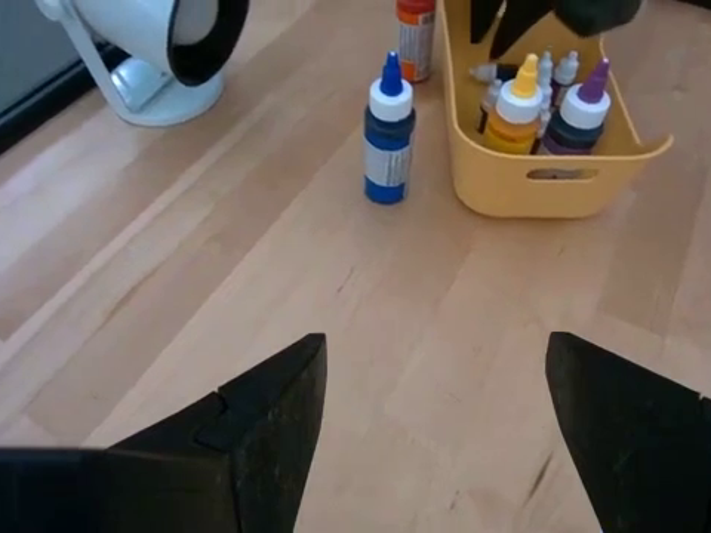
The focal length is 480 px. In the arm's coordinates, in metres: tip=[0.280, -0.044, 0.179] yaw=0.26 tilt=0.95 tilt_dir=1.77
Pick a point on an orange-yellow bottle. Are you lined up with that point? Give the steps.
Orange-yellow bottle: pixel (511, 131)
Where the gripper would land if lowered straight down: (371, 497)
Gap right in the picture: about 0.086 m
Gap up in the picture: about 0.211 m
Picture right, in the arm's axes = (cos(yaw), sin(yaw)) = (cos(0.26), sin(0.26)) = (0.966, 0.257)
Picture up, in the arm's axes = (-sin(yaw), cos(yaw)) = (-0.257, 0.966)
Move = gap right * picture right + gap up * picture up = 0.086 * (0.966, 0.257) + 0.211 * (-0.257, 0.966) = (0.029, 0.226) m
New position = tip + move = (0.280, -0.044) + (0.029, 0.226) = (0.309, 0.182) m
Distance to move = sqrt(0.029^2 + 0.226^2) = 0.228 m
Lined up (within 0.02 m)? 0.228 >= 0.02, so no
